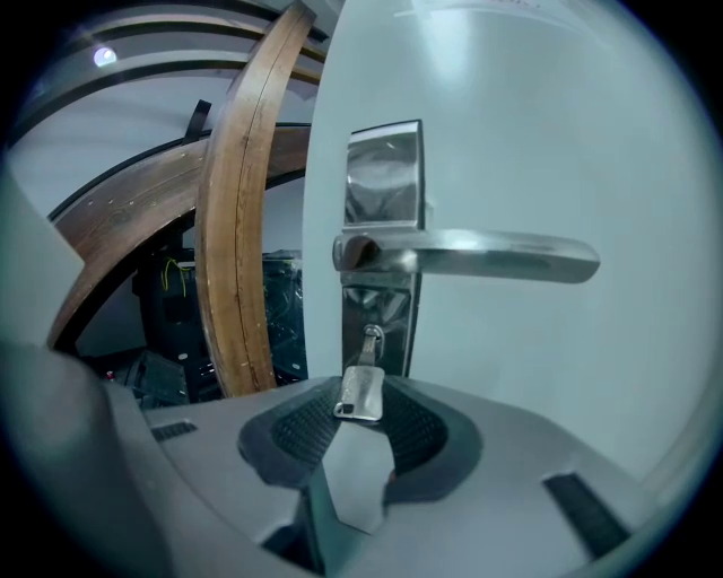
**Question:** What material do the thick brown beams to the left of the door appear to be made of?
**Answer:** The thick brown beams appear to be made of wood.

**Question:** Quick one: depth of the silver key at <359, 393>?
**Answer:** That's 0.100 m.

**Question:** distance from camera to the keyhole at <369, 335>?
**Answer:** That's 0.146 m.

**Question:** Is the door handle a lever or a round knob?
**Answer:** A lever.

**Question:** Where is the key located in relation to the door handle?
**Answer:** The key is in the lock below the door handle.

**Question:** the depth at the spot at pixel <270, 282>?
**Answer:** About 0.852 m.

